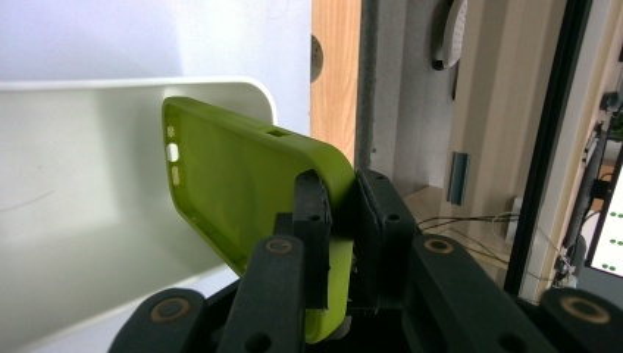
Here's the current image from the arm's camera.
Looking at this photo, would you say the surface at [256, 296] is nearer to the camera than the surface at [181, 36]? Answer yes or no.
yes
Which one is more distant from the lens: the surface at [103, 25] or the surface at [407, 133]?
the surface at [407, 133]
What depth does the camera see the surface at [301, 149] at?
96 mm
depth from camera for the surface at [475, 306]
52 mm
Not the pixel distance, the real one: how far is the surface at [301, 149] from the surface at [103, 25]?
169 mm
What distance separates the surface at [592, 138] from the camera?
1017 mm
